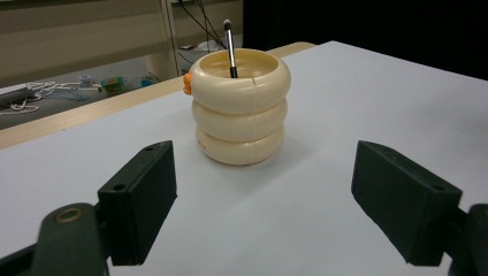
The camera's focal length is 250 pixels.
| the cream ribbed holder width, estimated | 0.095 metres. |
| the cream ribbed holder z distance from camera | 0.219 metres. |
